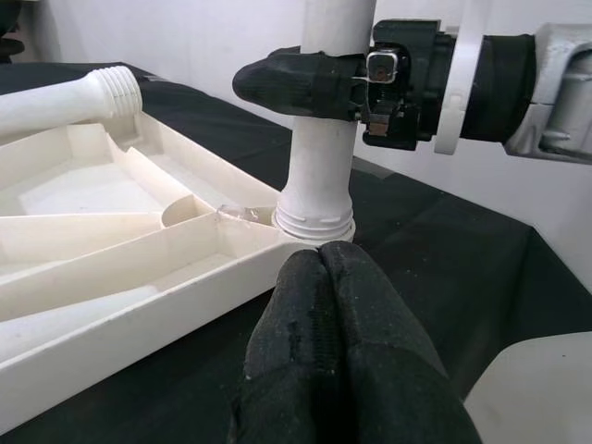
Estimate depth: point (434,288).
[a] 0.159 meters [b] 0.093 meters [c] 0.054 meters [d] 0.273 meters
[d]
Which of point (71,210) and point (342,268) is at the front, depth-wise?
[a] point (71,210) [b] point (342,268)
[b]
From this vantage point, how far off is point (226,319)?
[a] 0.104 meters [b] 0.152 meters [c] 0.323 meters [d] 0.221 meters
[d]
